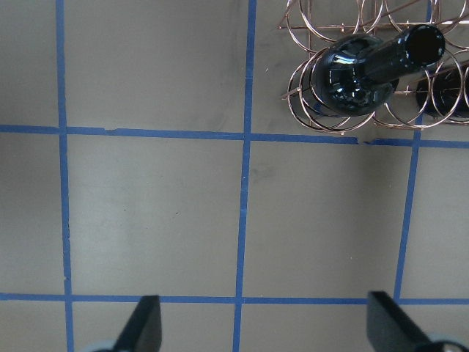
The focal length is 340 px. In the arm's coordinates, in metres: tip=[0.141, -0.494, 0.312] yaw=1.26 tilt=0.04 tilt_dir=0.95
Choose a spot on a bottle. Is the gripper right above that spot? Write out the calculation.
Bottle: at (357, 73)
Spot straight below the gripper: (236, 194)
Error right in the picture ~ 0.092 m
Error up in the picture ~ 0.127 m
Picture right, in the arm's axes = (cos(yaw), sin(yaw)) = (cos(1.26), sin(1.26)) = (0.306, 0.952)
Picture up, in the arm's axes = (-sin(yaw), cos(yaw)) = (-0.952, 0.306)
Move = error right * picture right + error up * picture up = 0.092 * (0.306, 0.952) + 0.127 * (-0.952, 0.306) = (-0.093, 0.126) m
Target = tip + move = (0.141, -0.494) + (-0.093, 0.126) = (0.048, -0.368) m
Length of the move = sqrt((-0.093)**2 + 0.126**2) = 0.157 m
Lined up (within 0.02 m)? 0.157 >= 0.02, so no
